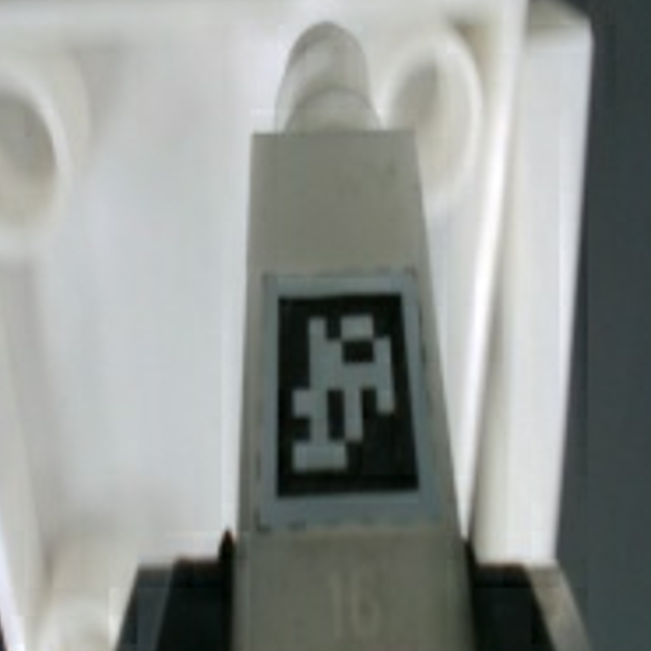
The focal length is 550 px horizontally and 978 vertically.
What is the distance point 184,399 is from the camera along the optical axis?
0.206 metres

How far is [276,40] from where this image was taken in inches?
6.77

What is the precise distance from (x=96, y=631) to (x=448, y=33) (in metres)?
0.169

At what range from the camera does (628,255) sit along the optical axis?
0.221 meters

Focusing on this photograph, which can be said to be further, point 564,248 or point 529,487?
point 529,487

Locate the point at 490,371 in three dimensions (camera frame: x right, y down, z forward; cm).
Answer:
(5.8, 0.9, 19.8)

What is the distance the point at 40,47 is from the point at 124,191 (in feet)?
0.113

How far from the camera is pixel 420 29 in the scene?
0.514 feet

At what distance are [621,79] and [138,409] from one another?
185mm

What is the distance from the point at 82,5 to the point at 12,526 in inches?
4.14

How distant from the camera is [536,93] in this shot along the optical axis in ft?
0.542

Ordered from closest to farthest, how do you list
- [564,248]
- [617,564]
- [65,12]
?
[65,12] < [564,248] < [617,564]

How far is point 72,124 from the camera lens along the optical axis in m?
0.162

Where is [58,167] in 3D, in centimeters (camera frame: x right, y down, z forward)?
(-8.0, -2.7, 16.4)

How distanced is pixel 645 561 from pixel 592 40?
0.159 meters

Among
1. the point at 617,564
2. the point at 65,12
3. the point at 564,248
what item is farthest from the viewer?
the point at 617,564

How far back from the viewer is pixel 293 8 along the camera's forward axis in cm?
15.5

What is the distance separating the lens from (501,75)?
0.526 feet

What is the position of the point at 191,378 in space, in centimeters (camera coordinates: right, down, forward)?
(-4.9, 1.1, 20.4)

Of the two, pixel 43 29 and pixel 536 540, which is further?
pixel 536 540

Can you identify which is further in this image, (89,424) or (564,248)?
(89,424)

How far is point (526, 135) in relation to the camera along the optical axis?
0.168 m

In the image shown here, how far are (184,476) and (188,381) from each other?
0.083 ft
